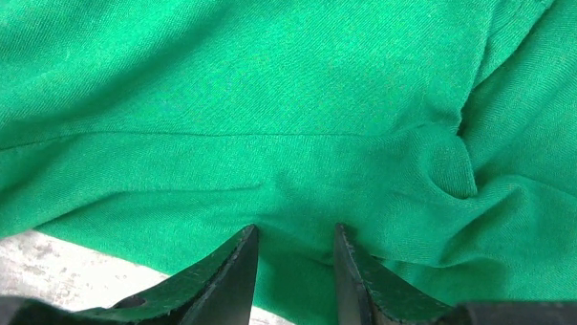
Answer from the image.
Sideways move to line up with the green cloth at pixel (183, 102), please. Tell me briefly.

About 4.1 cm left.

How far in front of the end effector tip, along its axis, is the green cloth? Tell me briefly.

3.2 cm ahead.

